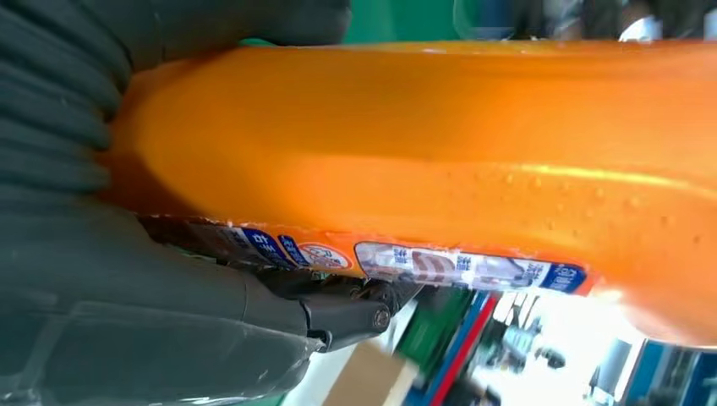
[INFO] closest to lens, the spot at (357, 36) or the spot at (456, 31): spot at (357, 36)
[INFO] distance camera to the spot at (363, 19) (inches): 16.9
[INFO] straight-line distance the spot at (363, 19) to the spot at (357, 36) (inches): 0.8
